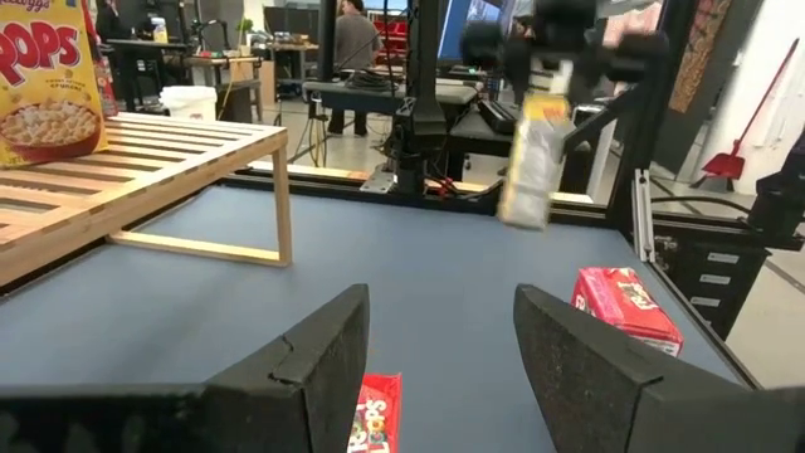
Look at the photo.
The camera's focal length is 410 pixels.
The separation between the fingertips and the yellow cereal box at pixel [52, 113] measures 32.2 cm.
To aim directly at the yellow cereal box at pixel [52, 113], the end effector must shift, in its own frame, up.
